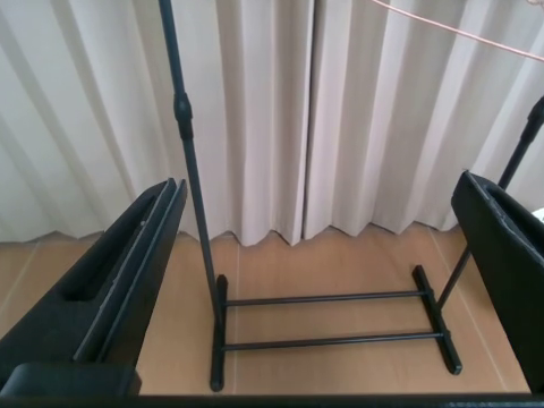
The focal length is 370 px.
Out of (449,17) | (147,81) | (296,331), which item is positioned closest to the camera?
(449,17)

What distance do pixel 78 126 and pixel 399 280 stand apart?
3.995 feet

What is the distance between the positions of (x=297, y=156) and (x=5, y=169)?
0.97 m

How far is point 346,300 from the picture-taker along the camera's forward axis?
4.358 ft

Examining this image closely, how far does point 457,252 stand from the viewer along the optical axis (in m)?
1.49

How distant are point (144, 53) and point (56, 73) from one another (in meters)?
0.25

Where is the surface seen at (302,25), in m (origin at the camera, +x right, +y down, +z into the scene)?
(0.078, -0.455, 0.940)

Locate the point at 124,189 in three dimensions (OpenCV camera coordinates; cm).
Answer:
(-52.2, -5.1, 134.7)

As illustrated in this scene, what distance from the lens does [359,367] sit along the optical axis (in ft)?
3.78

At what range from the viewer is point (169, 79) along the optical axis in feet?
3.46

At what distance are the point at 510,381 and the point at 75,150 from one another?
5.075ft

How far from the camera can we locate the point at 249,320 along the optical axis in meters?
1.28

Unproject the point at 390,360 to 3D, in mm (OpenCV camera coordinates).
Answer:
(379, 501, 1166)

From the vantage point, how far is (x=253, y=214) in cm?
140.0

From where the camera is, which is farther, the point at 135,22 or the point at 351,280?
the point at 351,280

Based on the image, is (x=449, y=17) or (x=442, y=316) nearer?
(x=449, y=17)

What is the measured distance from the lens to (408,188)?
135.5 cm

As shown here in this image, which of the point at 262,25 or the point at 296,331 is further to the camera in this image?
the point at 296,331

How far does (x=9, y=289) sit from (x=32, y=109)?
2.337ft

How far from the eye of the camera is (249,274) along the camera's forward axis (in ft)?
4.66

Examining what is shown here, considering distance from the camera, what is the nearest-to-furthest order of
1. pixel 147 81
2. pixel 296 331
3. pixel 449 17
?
pixel 449 17, pixel 147 81, pixel 296 331

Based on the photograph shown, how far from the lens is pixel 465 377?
112.1 cm

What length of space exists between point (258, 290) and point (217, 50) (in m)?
0.82
